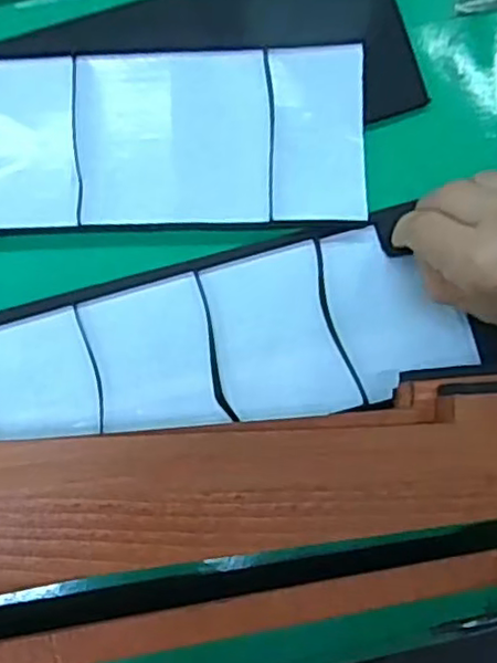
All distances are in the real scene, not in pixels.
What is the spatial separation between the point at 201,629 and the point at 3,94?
11.18 inches

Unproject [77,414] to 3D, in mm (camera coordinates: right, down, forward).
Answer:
(-86, 42, 330)

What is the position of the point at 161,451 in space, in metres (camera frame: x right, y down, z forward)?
(-0.036, 0.049, 0.273)

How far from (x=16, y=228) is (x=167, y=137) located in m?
0.090

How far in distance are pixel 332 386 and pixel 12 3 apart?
0.269 m

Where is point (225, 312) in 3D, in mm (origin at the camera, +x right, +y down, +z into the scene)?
(-13, -8, 357)

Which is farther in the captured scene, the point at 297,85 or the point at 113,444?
the point at 297,85

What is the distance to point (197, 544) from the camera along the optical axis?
27.1 centimetres

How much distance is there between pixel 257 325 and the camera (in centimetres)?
35.9

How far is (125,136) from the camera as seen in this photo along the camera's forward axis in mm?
363

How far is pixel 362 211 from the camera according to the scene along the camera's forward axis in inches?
14.92

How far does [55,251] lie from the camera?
1.157ft

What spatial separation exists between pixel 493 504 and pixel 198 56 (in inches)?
10.31

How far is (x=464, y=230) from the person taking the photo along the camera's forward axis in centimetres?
32.4

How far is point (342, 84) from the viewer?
387 mm

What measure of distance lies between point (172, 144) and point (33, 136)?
0.072 meters

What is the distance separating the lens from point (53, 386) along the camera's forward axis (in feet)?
1.090

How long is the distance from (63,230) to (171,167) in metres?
0.064

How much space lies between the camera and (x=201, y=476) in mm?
274

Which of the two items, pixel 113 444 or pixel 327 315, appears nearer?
pixel 113 444

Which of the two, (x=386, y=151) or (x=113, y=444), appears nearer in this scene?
(x=113, y=444)
